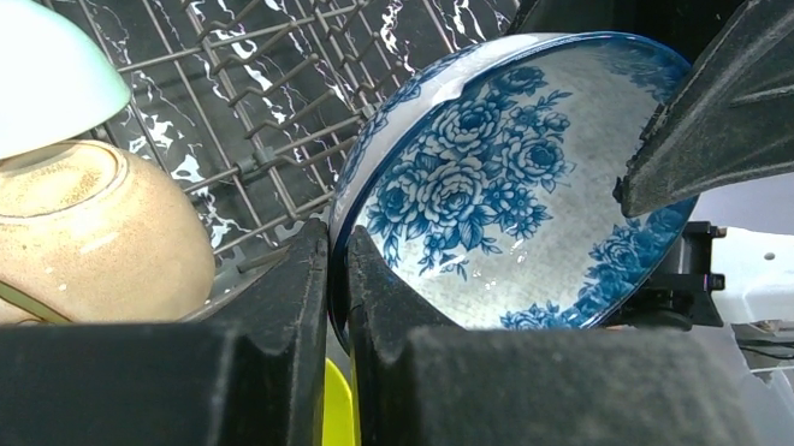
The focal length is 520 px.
**How far to the left or right of where the gripper is pointing is the tan bowl near (72, 241), in centimetres?**
left by 9.9

**left or right of the gripper, the patterned bowl near (495, 149)?**
right

